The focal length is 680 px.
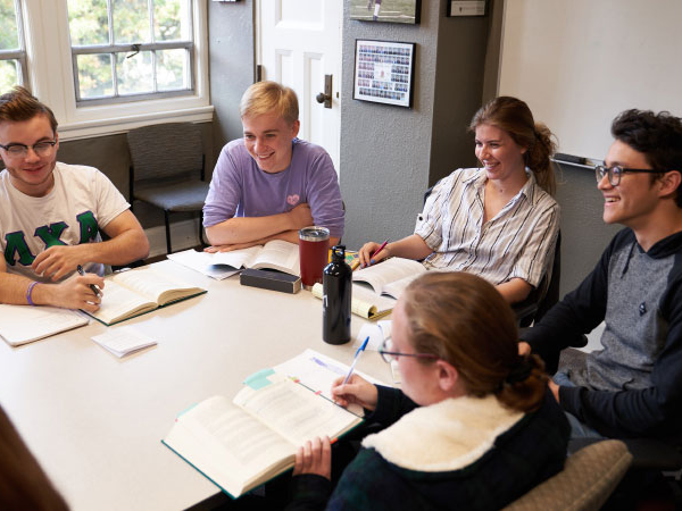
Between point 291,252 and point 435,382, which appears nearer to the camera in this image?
point 435,382

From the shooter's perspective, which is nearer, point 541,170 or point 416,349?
point 416,349

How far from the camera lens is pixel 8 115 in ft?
6.53

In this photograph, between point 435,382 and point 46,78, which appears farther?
point 46,78

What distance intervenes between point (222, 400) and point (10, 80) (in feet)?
9.98

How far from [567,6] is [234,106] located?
7.11 ft

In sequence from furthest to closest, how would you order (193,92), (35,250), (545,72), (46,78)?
(193,92) > (46,78) > (545,72) > (35,250)

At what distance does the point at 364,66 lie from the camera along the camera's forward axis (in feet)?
11.5

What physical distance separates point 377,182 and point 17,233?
1.99 meters

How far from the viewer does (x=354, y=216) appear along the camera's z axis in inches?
150

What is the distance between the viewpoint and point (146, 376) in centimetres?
154

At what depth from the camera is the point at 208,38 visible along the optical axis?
4.42 meters

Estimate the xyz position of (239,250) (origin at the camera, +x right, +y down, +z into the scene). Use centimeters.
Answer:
(-34, -2, 225)

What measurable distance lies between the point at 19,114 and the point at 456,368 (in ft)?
5.19

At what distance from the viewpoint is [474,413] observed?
104 centimetres

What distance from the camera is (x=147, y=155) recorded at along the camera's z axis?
13.6ft

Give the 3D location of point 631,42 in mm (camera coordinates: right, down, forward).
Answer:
(1174, -862, 2778)

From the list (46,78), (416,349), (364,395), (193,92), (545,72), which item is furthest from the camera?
(193,92)

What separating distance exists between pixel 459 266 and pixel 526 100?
4.01 feet

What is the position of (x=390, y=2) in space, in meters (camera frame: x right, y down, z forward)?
(0.24, -1.21, 3.26)

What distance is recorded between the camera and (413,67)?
3262mm

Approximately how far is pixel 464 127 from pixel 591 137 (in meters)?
0.66

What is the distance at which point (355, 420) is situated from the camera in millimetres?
1394
